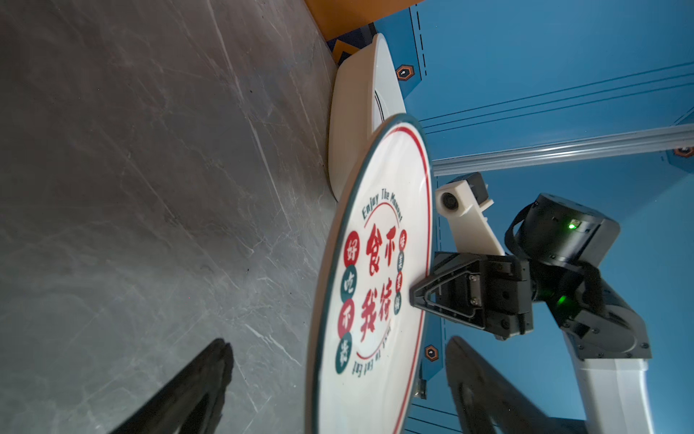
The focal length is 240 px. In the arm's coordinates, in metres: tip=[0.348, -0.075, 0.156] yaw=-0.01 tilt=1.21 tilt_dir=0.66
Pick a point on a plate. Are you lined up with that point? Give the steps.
Plate: at (364, 338)
Where the gripper would land if lowered vertically: (129, 316)
Offset right in the image ≈ 0.026 m
Offset up in the image ≈ -0.002 m
Image right, in the arm's axes = (cos(yaw), sin(yaw)) = (cos(-0.01), sin(-0.01)) = (1.000, -0.010)
Image up, in the arm's axes = (-sin(yaw), cos(yaw)) = (0.010, 1.000)
Move = offset right * image right + offset up * image up = 0.026 * (1.000, -0.010) + (-0.002) * (0.010, 1.000) = (0.026, -0.002) m
Goal = tip + move = (0.348, -0.075) + (0.026, -0.002) = (0.374, -0.077) m
Length of the move = sqrt(0.026^2 + (-0.002)^2) = 0.026 m
Lined up (within 0.02 m)? 0.026 >= 0.02, so no
